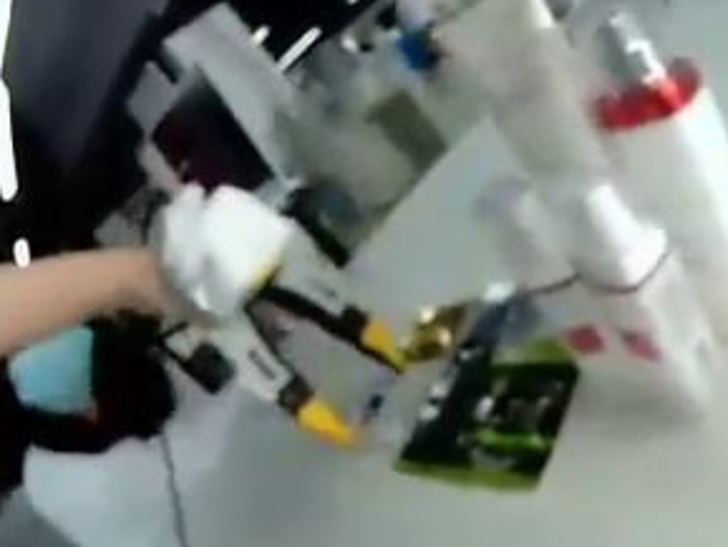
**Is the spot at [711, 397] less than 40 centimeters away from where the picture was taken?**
yes

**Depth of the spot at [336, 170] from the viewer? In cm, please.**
385.5 centimeters

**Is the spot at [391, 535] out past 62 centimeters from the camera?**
no

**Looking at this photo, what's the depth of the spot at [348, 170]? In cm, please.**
379.5 centimeters

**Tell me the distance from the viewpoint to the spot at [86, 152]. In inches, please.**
34.2 inches

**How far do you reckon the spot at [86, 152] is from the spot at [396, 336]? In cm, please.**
74.0 centimeters

